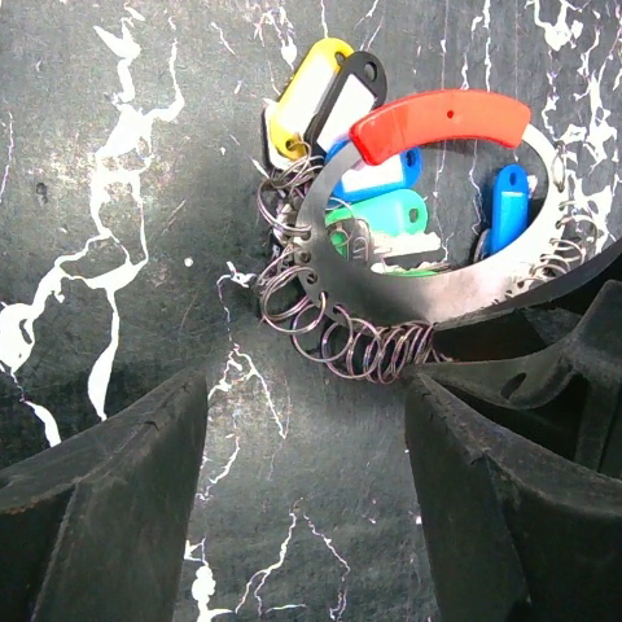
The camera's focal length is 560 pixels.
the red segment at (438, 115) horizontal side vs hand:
right
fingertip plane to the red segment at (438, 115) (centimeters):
10
